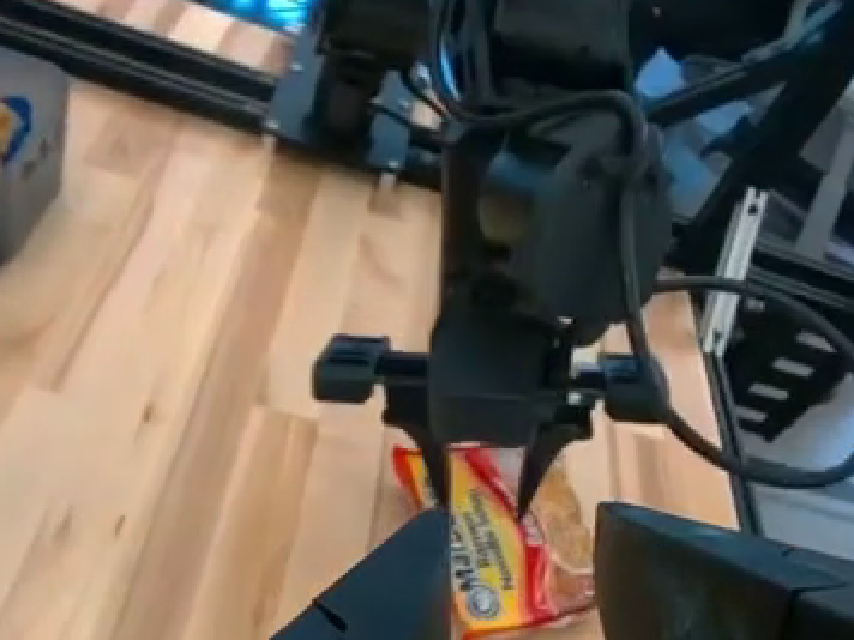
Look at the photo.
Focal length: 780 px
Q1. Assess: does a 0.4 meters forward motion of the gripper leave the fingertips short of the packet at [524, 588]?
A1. no

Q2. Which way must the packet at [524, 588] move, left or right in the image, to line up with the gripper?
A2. left

